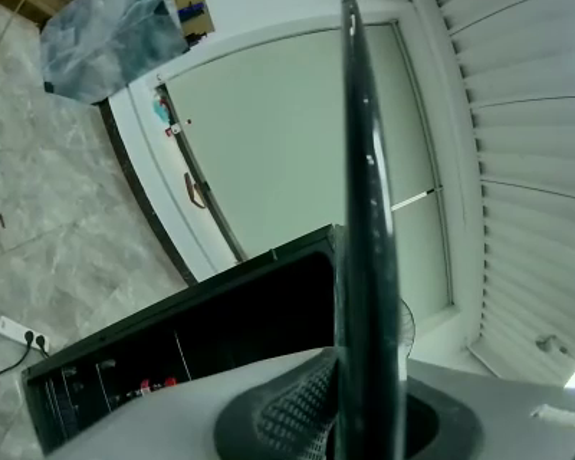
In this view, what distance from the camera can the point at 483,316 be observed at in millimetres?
2157

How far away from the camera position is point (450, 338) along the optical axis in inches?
93.00

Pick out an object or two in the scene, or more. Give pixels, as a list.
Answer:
- shelf (258, 306)

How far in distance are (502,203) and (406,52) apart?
1.763 m

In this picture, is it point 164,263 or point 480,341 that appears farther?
point 480,341

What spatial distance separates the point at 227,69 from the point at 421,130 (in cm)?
182.4

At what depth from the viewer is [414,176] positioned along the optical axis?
6.240 feet

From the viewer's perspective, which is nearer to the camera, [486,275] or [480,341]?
[486,275]

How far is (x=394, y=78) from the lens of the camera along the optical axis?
163.6 cm

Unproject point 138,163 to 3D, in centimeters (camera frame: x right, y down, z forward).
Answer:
(-111.8, -49.6, 150.5)

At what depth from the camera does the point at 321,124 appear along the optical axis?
5.642ft

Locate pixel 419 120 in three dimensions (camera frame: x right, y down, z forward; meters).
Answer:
(1.229, -1.110, 1.752)

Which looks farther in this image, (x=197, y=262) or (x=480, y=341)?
(x=480, y=341)

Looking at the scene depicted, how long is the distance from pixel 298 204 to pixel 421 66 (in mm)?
1767

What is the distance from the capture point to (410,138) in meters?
1.799

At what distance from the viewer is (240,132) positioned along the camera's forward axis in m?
1.694

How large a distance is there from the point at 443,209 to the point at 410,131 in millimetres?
954

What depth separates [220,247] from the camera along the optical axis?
6.227 ft
